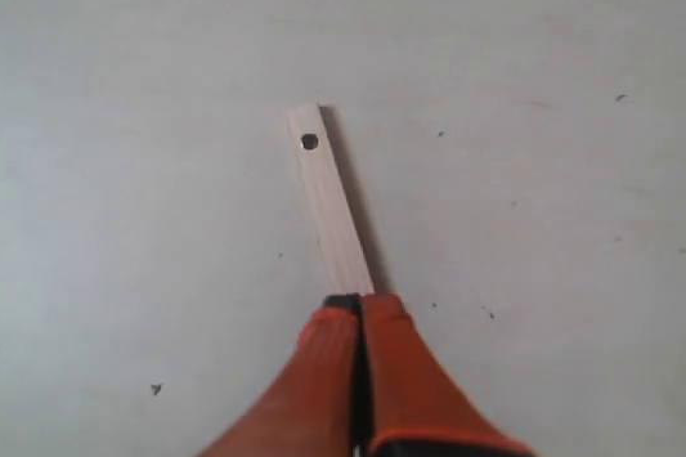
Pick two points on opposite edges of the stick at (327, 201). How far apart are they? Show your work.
Real size: about 1.6 cm
Edge pixels: (310, 207), (345, 196)
Size in the image = sqrt((345 - 310)^2 + (207 - 196)^2) = 37 px
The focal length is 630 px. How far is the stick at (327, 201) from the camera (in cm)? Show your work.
Depth = focal length * real size / size in the image = 630 * 1.6 / 37 = 27.2 cm
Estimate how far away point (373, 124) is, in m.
0.29
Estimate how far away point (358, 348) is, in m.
0.10
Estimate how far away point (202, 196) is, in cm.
29.6
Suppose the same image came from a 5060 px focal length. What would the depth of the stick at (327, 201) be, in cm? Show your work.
Depth = focal length * real size / size in the image = 5060 * 1.6 / 37 = 218.8 cm
